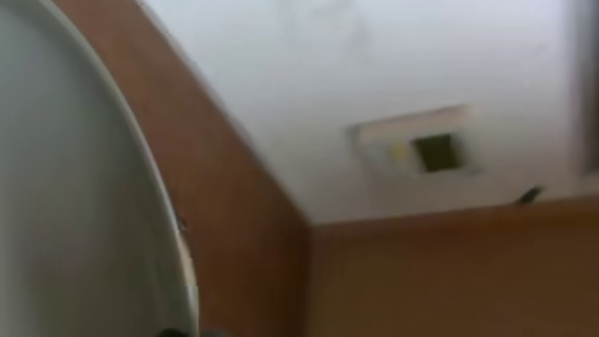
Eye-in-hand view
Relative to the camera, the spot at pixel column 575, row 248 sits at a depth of 83 cm.
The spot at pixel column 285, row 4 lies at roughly 56 cm from the camera.
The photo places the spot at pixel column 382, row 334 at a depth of 83 cm.
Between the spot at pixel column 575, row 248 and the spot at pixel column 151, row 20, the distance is 63 cm.
